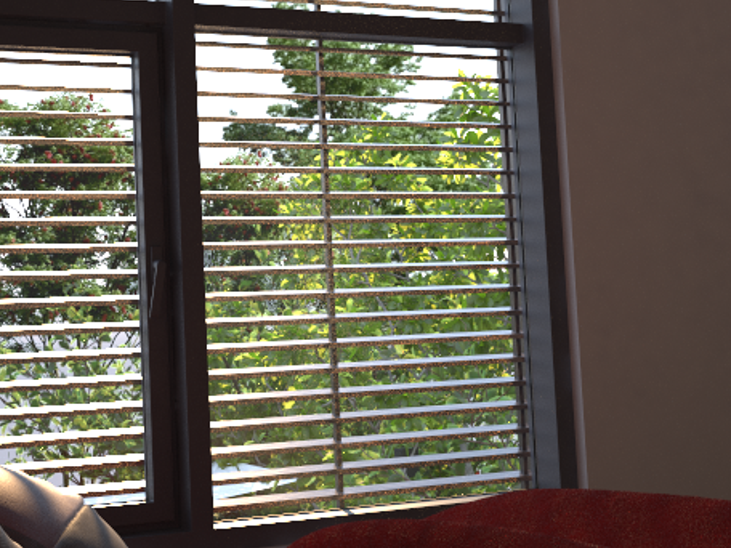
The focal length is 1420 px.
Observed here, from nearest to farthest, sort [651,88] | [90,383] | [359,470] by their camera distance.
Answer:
[90,383], [359,470], [651,88]

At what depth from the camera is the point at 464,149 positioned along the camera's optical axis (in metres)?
4.19

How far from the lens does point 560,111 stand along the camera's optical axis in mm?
4156

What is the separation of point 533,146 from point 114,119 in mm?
1235

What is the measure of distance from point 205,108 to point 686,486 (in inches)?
70.7

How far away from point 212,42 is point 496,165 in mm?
934

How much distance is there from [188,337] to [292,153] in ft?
2.07

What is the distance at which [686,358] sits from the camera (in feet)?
13.9

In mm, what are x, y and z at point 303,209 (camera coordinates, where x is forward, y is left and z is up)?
(3967, 172, 182)

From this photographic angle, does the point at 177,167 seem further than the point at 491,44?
No

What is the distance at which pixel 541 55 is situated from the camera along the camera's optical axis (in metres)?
4.18

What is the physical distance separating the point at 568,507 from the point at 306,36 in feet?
6.37

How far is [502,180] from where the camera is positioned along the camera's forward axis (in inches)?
167

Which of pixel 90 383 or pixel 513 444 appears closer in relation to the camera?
pixel 90 383

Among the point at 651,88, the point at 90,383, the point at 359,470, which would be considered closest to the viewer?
the point at 90,383

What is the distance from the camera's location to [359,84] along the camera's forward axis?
4.07 meters

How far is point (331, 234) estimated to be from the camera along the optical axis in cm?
400

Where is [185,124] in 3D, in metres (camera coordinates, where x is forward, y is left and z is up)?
(3.71, 0.47, 0.39)

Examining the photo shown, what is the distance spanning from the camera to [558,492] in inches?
101

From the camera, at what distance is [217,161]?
3.87m

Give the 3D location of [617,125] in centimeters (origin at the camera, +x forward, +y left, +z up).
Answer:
(421, -76, 44)

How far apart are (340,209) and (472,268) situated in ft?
1.47

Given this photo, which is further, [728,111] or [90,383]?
[728,111]
